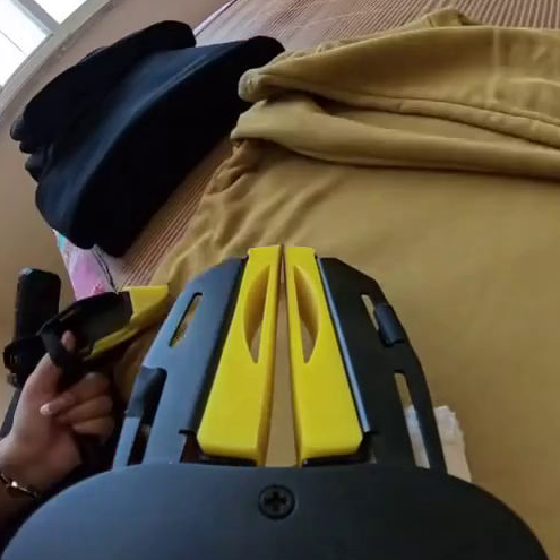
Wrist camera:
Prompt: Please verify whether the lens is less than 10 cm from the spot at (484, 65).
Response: No

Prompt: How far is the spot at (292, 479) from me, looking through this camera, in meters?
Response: About 0.050 m

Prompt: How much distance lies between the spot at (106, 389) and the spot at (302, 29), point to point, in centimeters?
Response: About 59.2 cm

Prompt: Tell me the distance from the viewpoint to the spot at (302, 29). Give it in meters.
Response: About 0.443 m

